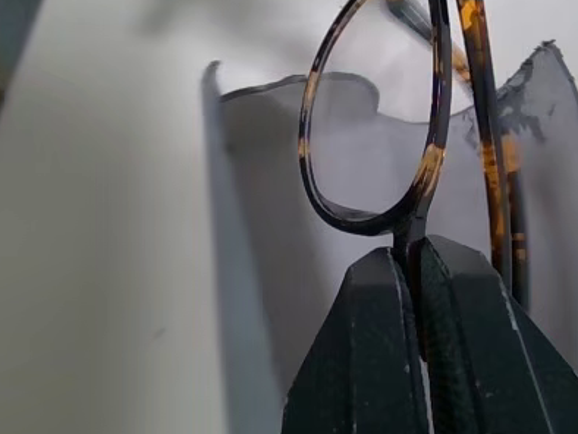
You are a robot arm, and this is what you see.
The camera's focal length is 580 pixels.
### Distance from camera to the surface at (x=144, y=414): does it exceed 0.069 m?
Yes

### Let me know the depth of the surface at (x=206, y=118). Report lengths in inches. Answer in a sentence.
The surface at (x=206, y=118) lies at roughly 8.5 in from the camera.

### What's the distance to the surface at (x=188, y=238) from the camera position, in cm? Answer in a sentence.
Along the camera's viewing axis, the surface at (x=188, y=238) is 19.0 cm out.

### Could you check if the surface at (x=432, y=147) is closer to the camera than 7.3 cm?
No

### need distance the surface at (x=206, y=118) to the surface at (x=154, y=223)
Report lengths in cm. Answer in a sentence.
The distance separating the surface at (x=206, y=118) and the surface at (x=154, y=223) is roughly 4.5 cm.

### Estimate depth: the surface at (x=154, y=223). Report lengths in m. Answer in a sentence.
The estimated depth of the surface at (x=154, y=223) from the camera is 0.194 m.

